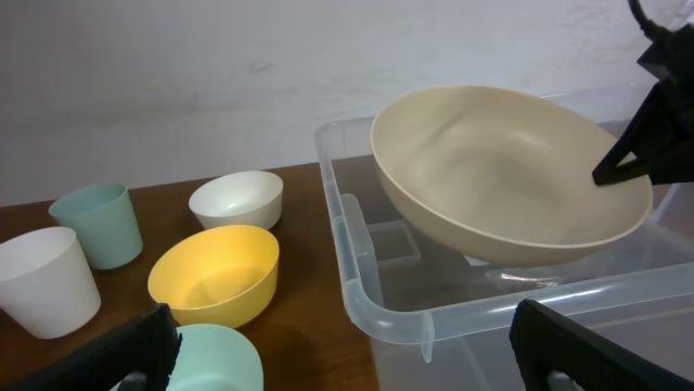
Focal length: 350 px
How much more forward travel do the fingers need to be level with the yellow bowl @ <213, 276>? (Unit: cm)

approx. 22.6 centimetres

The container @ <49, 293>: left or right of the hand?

left

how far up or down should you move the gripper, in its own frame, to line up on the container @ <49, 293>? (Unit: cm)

13.8 centimetres down

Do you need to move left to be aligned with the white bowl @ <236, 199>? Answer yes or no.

yes

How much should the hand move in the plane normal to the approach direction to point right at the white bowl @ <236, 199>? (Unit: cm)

15.8 centimetres left, 15.1 centimetres down

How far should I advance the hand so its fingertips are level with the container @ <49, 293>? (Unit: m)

approx. 0.164 metres

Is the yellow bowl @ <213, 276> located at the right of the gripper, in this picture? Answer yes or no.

no

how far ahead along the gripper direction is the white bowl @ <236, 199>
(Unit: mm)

approx. 374 millimetres

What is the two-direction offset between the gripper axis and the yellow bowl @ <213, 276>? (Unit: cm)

14.4 centimetres left, 16.8 centimetres down

